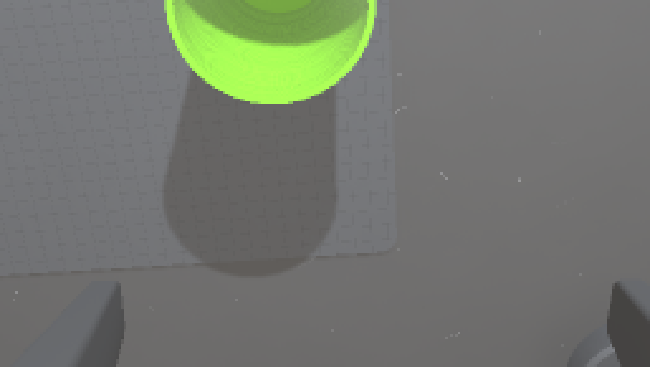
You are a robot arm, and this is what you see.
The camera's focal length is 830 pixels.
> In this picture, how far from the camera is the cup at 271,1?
0.44 meters.
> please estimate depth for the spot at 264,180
0.49 meters.
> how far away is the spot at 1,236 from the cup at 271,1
0.22 meters.
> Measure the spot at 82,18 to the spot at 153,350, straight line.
0.22 meters.
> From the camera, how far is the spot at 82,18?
0.44 meters.
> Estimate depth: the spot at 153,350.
0.54 meters.
